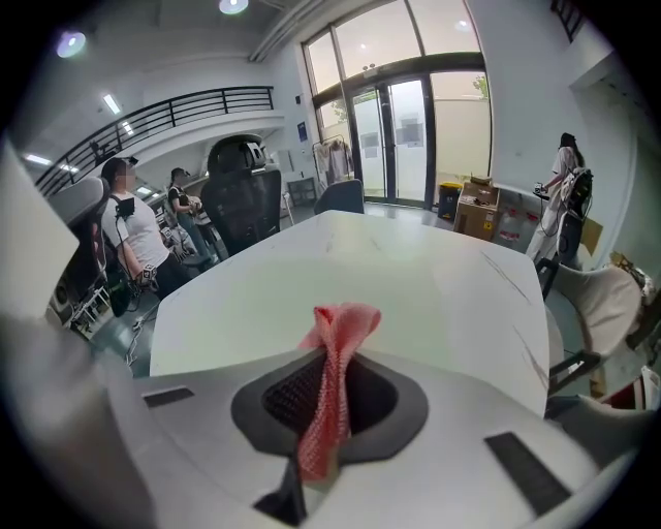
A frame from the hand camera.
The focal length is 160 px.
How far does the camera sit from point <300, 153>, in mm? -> 3449 mm.
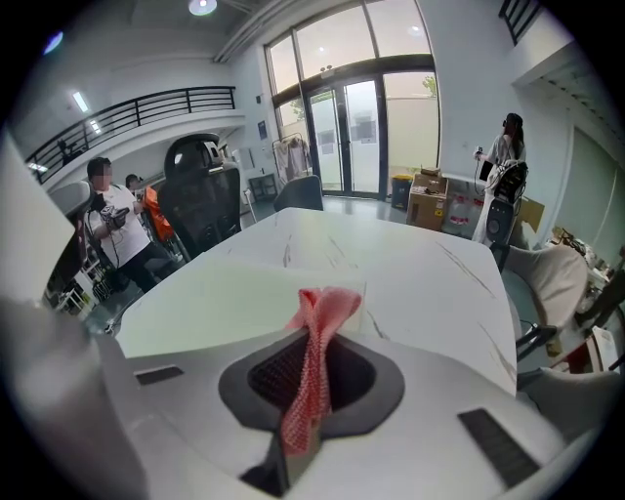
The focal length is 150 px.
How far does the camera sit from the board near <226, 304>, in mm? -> 234 mm.
